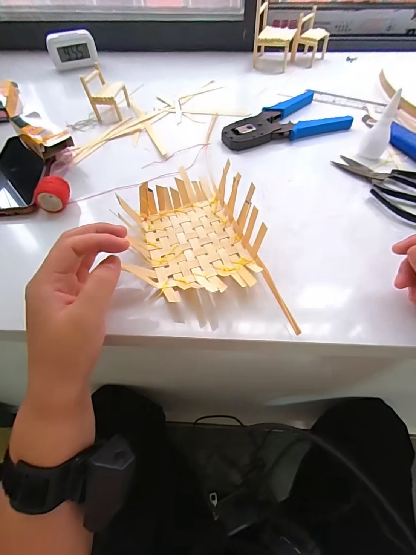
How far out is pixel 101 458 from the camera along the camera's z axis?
0.762 feet

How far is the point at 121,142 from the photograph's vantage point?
0.440 metres

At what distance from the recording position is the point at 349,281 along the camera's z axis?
0.973 feet

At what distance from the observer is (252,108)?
47.6 cm

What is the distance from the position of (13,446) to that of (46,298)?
0.123 meters

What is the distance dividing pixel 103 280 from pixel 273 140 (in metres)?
0.341

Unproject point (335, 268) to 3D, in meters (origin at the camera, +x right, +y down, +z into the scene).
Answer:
(0.135, -0.010, 0.311)

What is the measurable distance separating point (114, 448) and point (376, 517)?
1.685ft

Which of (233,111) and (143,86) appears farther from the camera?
(143,86)

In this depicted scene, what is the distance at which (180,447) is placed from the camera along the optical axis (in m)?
0.715

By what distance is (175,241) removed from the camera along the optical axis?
0.330 meters

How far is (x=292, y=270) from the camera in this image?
0.310 m

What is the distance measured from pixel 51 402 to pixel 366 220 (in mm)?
364

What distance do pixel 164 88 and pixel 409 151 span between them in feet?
1.349

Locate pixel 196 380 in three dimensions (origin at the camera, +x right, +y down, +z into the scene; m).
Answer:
(-0.031, 0.274, 0.778)

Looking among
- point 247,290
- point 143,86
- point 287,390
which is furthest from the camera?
point 287,390

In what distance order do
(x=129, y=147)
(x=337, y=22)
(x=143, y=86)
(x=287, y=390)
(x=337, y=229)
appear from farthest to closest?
(x=287, y=390) > (x=337, y=22) > (x=143, y=86) > (x=129, y=147) > (x=337, y=229)

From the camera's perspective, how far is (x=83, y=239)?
0.722 ft

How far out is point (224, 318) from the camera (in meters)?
0.310

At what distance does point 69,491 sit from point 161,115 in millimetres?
500

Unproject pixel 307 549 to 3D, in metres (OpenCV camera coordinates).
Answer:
(0.135, 0.369, 0.398)

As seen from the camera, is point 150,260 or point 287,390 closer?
point 150,260

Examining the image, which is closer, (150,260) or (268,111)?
(150,260)
